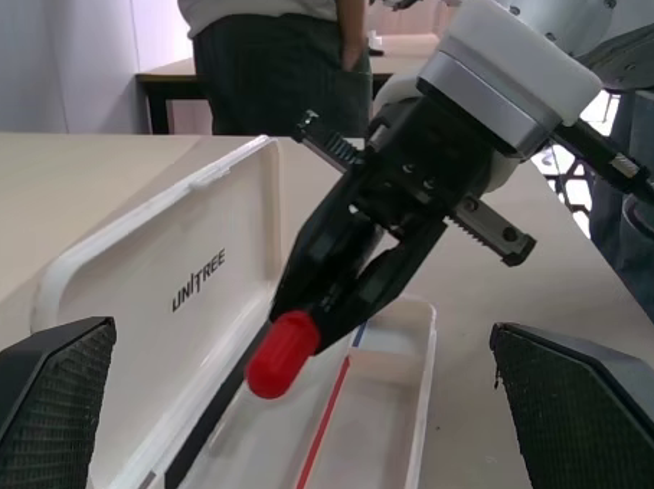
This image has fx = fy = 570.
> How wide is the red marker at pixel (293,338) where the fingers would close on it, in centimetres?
The physical width of the red marker at pixel (293,338) comes out to 1.7 centimetres.
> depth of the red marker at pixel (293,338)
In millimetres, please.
From the lens, the red marker at pixel (293,338) is about 210 millimetres away.
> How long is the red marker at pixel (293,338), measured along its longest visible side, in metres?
Taking its longest dimension, the red marker at pixel (293,338) measures about 0.036 metres.
